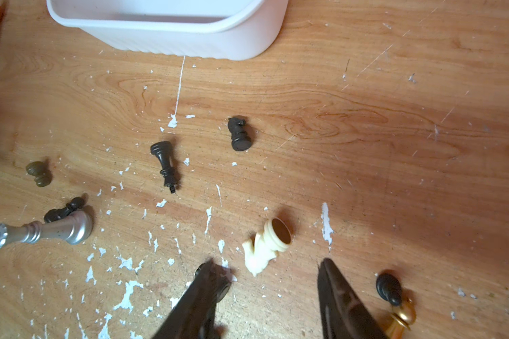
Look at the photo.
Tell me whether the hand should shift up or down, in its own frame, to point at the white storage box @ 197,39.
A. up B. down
A.
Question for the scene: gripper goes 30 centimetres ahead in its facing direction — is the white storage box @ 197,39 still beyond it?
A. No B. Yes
A.
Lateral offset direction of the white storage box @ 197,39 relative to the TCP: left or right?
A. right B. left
B.
